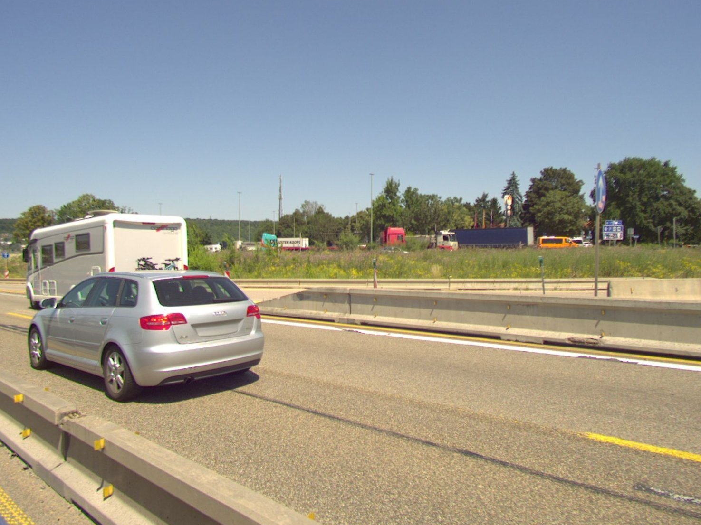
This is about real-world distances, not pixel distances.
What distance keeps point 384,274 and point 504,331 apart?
18.3 meters

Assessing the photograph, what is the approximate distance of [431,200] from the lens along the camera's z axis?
238 ft

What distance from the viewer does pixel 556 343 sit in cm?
788

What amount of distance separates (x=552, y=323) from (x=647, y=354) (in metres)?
1.37

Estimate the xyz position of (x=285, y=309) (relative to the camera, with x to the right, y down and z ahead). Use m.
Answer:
(-0.69, 0.49, 5.05)

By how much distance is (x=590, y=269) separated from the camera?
71.0 ft

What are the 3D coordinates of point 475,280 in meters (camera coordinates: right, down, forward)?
(5.66, 0.79, 21.66)

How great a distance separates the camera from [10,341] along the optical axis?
9.36 meters

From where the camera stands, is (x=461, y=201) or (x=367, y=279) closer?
(x=367, y=279)

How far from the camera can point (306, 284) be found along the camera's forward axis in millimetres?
25154

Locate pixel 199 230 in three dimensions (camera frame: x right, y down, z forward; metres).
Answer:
(-4.22, -0.86, 13.17)

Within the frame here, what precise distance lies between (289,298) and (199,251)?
28.3 ft

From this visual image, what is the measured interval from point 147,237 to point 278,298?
27.4 feet

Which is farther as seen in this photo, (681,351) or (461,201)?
(461,201)

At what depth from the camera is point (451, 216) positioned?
71181 mm

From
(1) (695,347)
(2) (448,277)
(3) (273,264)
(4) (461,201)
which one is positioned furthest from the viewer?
(4) (461,201)

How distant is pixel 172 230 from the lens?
12.7 m

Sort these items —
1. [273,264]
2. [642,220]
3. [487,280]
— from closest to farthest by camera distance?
[487,280] < [273,264] < [642,220]

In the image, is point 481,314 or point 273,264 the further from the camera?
point 273,264

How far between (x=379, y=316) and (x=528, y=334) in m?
3.23

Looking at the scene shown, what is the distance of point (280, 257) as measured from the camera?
114 feet

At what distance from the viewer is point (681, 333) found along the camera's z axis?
674cm

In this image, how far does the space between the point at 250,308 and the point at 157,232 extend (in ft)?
26.7
